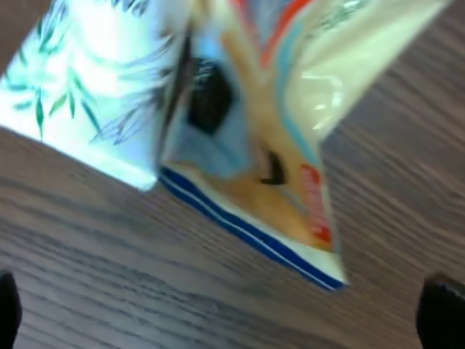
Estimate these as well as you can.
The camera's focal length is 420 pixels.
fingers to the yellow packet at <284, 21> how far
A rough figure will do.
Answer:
5 inches
